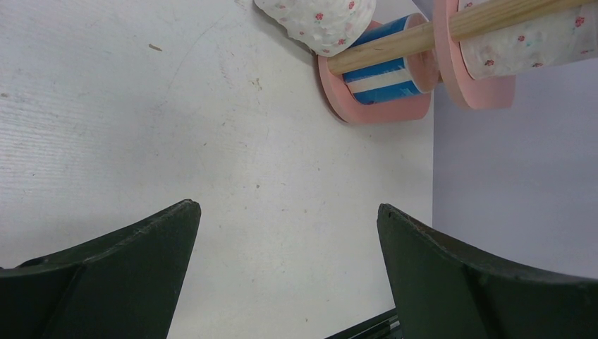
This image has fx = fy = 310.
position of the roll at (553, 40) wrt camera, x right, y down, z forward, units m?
(0.254, -0.131, 0.299)

